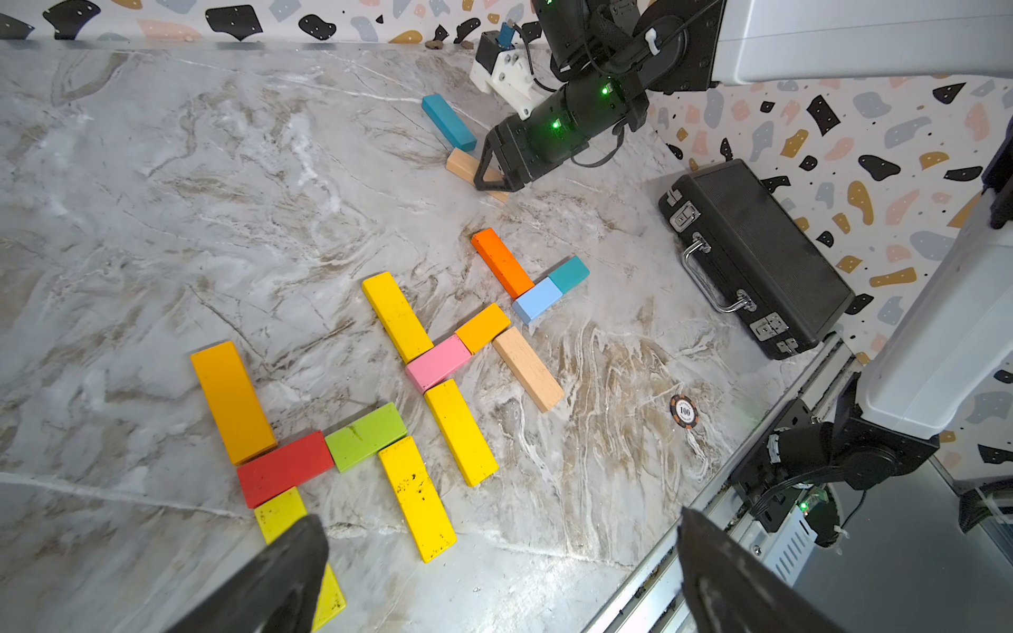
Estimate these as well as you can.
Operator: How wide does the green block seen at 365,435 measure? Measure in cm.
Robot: 3.1
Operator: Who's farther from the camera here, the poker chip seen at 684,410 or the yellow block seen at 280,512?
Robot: poker chip
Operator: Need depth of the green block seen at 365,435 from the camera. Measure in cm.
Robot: 29.9
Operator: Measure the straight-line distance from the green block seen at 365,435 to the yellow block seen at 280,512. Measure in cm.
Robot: 7.4
